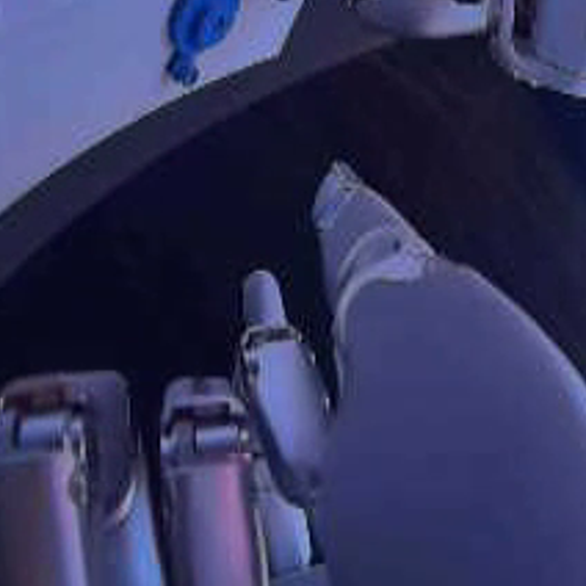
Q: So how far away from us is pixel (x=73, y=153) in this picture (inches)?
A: I'd say 10.2 in.
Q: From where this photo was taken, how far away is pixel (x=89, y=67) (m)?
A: Around 0.216 m.
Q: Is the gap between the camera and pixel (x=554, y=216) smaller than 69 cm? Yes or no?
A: No.
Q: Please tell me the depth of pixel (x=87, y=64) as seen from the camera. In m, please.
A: 0.213 m.
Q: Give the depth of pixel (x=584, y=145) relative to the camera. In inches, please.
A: I'd say 78.4 in.
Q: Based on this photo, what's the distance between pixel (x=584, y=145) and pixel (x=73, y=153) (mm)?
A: It's about 2849 mm.
